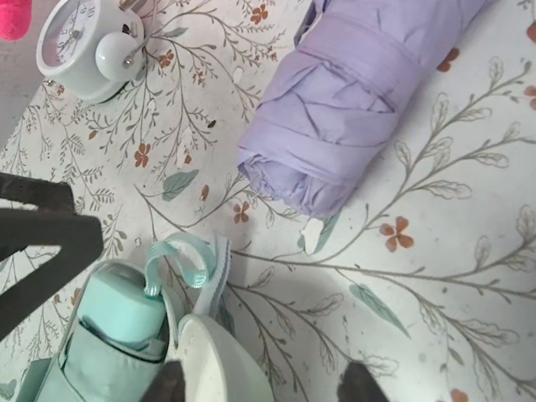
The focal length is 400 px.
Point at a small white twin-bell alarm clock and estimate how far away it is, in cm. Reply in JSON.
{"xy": [90, 43], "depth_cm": 31.0}
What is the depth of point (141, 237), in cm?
26.9
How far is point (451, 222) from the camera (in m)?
0.162
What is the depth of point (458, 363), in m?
0.145
